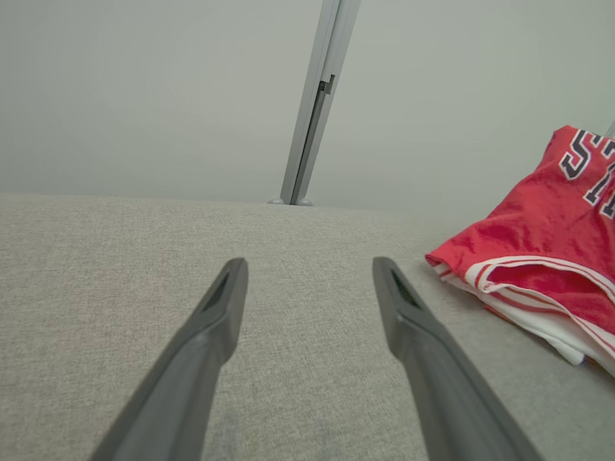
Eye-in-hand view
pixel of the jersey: 555,244
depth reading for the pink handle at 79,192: Not in frame
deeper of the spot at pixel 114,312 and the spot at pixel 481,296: The spot at pixel 481,296
